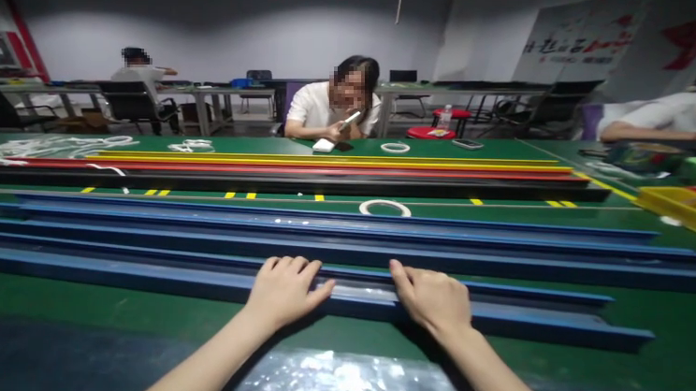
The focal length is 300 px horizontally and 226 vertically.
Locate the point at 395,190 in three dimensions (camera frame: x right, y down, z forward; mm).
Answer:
(116, -22, 801)

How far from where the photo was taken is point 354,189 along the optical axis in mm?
790

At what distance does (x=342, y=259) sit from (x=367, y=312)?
13.8cm

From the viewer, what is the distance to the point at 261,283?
38.5 centimetres

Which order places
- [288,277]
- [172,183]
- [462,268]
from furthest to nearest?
[172,183], [462,268], [288,277]

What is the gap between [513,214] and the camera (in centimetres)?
77.1

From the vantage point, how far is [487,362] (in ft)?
1.134

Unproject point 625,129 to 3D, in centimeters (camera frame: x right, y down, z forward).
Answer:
(111.8, -37.6, 142.8)

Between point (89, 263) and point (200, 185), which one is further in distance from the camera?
point (200, 185)

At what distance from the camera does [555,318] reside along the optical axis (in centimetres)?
45.6

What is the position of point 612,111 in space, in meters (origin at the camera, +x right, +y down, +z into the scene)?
(1.375, -0.613, 1.816)

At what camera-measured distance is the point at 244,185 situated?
760 mm

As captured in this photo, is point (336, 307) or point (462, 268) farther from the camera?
point (462, 268)

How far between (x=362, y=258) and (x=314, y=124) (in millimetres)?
1081

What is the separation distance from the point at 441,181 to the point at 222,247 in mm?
598

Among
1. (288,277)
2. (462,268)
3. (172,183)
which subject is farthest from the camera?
(172,183)

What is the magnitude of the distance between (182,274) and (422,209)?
1.747ft

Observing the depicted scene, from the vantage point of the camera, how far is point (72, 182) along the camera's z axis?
0.698 metres

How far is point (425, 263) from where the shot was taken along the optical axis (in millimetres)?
522

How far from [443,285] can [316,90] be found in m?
1.254

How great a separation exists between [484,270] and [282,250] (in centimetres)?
31.8

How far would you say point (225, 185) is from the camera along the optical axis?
29.70 inches
